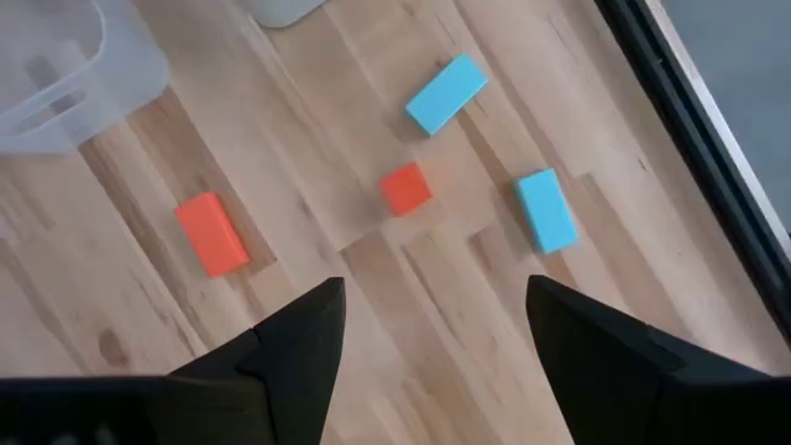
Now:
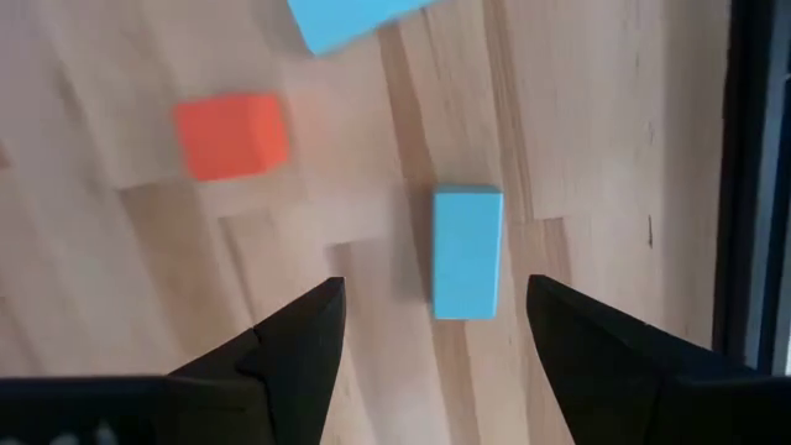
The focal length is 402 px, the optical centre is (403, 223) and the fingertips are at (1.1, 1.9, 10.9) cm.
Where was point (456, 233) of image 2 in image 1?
[536, 197]
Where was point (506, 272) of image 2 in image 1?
[571, 212]
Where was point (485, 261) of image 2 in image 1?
[558, 206]
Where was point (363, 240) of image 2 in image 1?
[485, 227]
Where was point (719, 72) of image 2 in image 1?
[624, 61]
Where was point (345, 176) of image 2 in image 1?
[463, 194]
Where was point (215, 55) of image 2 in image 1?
[376, 156]
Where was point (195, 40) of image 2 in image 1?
[364, 153]
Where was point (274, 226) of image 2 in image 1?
[433, 239]
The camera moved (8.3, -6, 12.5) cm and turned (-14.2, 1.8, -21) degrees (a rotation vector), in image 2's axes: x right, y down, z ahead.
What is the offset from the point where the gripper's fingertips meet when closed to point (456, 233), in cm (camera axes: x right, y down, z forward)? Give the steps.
Same point in image 1: (536, 197)
Lens distortion: small
Corrected for the turn = (536, 197) rotated by (14.2, -1.8, 21) degrees = (545, 146)
Shift in x = 545 - 456 = 89 px
Pixels from centre = 545 - 403 = 142 px
Depth = (focal length * move right - pixels from centre * move ahead) / shift = (402 * 8.3 - 142 * 12.5) / 89 = (3336.6 - 1775) / 89 = 1561.6 / 89 = 17.5 cm
Right of the camera = (x - centre x) * depth / focal length = (456 - 403) * 17.5 / 402 = 2.3 cm
Down from the camera = (y - centre y) * depth / focal length = (233 - 223) * 17.5 / 402 = 0.4 cm
Offset = (right, down, depth) - fingertips = (2.3, 0.4, 17.5) - (1.1, 1.9, 10.9) = (1.2, -1.5, 6.6) cm
Would closing now pinch that exact spot? no
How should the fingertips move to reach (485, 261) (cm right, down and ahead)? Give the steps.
Same point in image 1: (558, 206)
Lens distortion: small
Corrected for the turn = (558, 206) rotated by (14.2, -1.8, 21) degrees = (561, 163)
Shift in y = 163 - 261 = -98 px
Pixels from centre = 163 - 223 = -60 px
Depth = (focal length * move down - pixels from centre * move ahead) / shift = (402 * (-6) - (-60) * 12.5) / (-98) = (-2412 - (-750)) / (-98) = -1662 / (-98) = 17.0 cm
Right of the camera = (x - centre x) * depth / focal length = (485 - 403) * 17.0 / 402 = 3.5 cm
Down from the camera = (y - centre y) * depth / focal length = (261 - 223) * 17.0 / 402 = 1.6 cm
Offset = (right, down, depth) - fingertips = (3.5, 1.6, 17.0) - (1.1, 1.9, 10.9) = (2.4, -0.3, 6.1) cm
Would closing now pinch that exact spot? no
